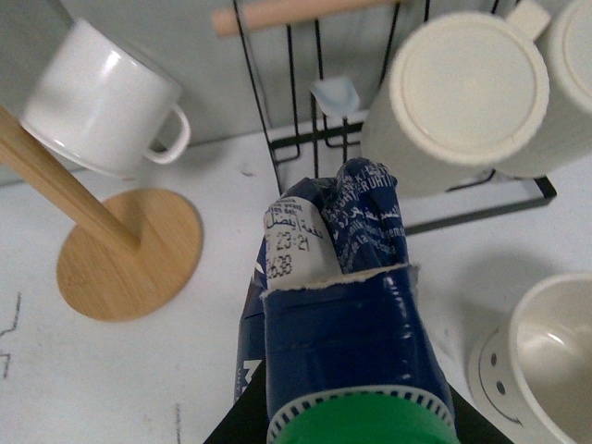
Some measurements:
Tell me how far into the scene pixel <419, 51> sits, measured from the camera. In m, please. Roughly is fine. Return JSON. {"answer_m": 0.17}
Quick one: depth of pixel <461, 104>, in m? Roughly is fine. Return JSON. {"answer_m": 0.17}
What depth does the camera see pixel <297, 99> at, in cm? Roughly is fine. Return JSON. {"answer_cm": 33}
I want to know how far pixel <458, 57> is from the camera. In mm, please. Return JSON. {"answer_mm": 172}
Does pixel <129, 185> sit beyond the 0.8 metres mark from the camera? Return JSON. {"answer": false}
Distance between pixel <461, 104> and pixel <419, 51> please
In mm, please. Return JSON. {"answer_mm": 32}
